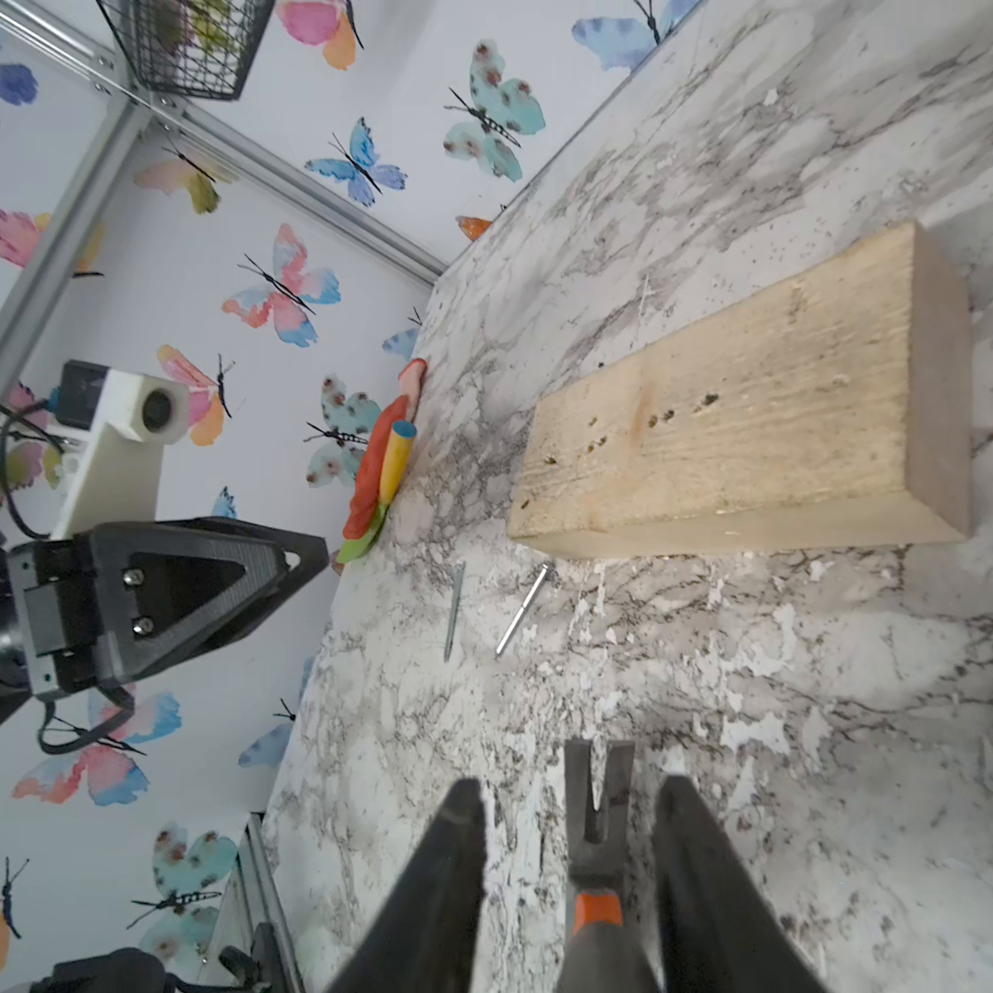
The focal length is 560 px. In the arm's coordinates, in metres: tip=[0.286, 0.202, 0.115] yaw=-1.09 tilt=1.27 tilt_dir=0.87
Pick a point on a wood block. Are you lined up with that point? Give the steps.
Wood block: pixel (774, 432)
Spot straight below the gripper: (876, 852)
Gap right in the image ≈ 0.023 m (measured parallel to the ground, though from here the point appears left of the landing spot)
Gap up in the image ≈ 0.103 m
Image right, in the arm's axes = (cos(yaw), sin(yaw)) = (cos(-1.09), sin(-1.09)) = (0.462, -0.887)
Image up, in the arm's axes = (-sin(yaw), cos(yaw)) = (0.887, 0.462)
Move = gap right × image right + gap up × image up = 0.023 × (0.462, -0.887) + 0.103 × (0.887, 0.462) = (0.102, 0.027) m
New position = tip + move = (0.286, 0.202) + (0.102, 0.027) = (0.388, 0.229) m
Distance to move = √(0.102² + 0.027²) = 0.106 m
Lined up (within 0.02 m)? 0.106 ≥ 0.02, so no
